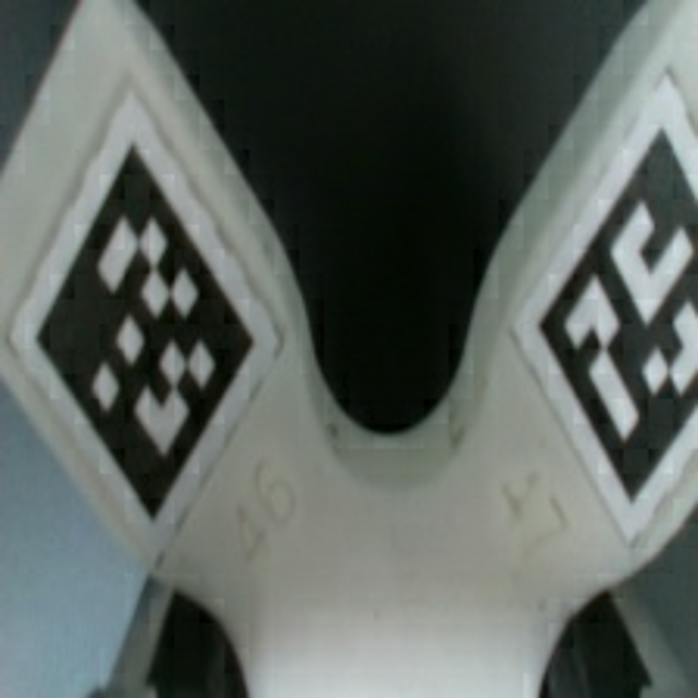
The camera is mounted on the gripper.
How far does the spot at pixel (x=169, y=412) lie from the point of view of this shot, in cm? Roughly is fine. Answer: 6 cm
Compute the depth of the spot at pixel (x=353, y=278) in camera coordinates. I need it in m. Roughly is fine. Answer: 0.10 m
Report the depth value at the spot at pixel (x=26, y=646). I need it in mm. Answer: 113 mm
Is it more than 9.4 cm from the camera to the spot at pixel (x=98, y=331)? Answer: nope
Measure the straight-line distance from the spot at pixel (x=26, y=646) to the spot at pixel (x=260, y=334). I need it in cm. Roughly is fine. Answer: 9 cm
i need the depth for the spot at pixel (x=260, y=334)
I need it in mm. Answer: 62 mm
